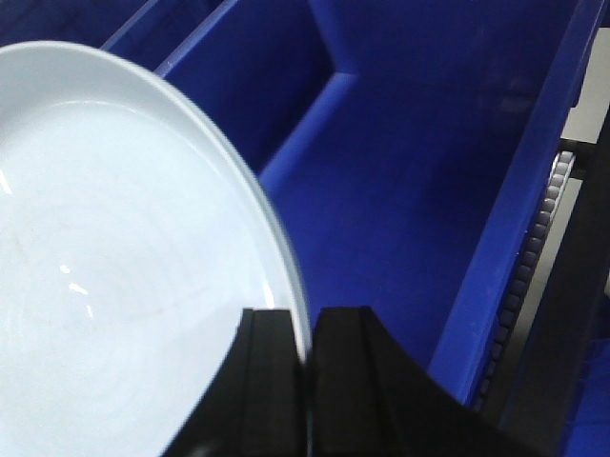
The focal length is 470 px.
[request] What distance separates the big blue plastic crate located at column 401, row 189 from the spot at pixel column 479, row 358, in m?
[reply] 0.292 m
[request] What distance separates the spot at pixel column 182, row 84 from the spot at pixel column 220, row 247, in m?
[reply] 0.383 m
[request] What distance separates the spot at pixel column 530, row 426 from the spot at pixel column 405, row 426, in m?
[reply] 0.309 m
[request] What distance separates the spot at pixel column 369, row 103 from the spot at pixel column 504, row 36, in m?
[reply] 0.175 m
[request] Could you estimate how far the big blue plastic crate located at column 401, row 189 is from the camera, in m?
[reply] 0.501 m
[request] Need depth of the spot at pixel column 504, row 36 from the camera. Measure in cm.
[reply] 48.4 cm
